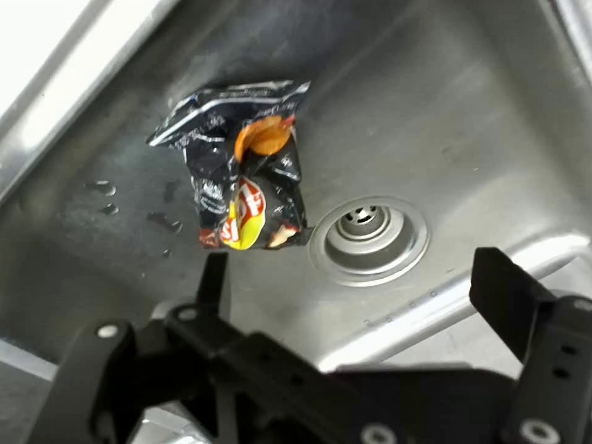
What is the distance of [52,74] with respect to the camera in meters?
0.182

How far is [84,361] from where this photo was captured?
9.5 cm

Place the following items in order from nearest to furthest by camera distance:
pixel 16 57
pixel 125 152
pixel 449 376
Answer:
1. pixel 449 376
2. pixel 16 57
3. pixel 125 152

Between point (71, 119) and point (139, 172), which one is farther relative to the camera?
point (139, 172)

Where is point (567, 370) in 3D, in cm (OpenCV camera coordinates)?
(5.1, 2.8, 9.0)

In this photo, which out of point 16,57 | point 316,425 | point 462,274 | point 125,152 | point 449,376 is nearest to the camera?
point 316,425

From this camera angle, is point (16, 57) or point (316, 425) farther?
point (16, 57)

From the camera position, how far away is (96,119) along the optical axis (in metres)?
0.300

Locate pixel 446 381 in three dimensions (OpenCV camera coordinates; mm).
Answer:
(31, 33, 95)

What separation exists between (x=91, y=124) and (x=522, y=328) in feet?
0.926

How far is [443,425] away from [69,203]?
326 millimetres

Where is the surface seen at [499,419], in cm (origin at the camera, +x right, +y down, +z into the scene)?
(3.5, 3.4, 8.0)

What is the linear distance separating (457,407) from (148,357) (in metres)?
0.070

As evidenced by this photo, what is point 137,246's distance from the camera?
380mm

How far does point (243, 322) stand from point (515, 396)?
40.4 centimetres

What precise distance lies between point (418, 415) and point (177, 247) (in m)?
0.327

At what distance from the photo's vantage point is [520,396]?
0.080 m

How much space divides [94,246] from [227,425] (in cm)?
31.3

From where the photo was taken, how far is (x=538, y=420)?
74 millimetres

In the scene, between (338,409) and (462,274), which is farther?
(462,274)

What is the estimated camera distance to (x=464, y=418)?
3.36 inches

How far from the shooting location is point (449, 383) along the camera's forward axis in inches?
3.73

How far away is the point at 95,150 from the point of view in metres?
0.314
